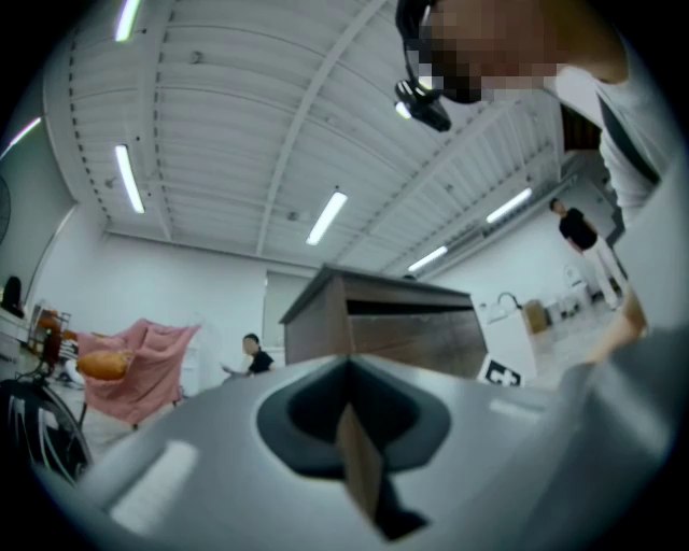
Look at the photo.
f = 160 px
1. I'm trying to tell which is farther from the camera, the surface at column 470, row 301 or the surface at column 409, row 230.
The surface at column 409, row 230
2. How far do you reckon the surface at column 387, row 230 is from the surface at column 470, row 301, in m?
2.90 metres
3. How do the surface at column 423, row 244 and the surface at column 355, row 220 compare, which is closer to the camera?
The surface at column 355, row 220
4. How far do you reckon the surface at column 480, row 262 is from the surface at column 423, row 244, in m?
1.79 metres
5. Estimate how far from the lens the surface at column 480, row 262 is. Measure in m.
3.69 metres
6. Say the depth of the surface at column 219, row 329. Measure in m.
2.32 metres
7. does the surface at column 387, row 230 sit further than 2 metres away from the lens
Yes
